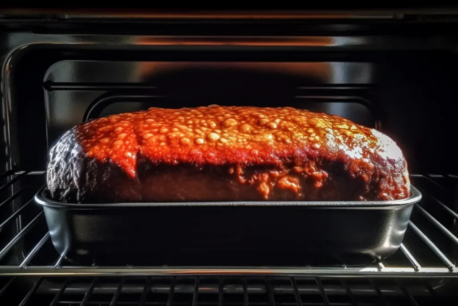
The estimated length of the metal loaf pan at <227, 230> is 23.5 cm.
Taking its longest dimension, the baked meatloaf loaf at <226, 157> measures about 24.3 cm.
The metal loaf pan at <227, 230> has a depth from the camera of 44.5 cm.
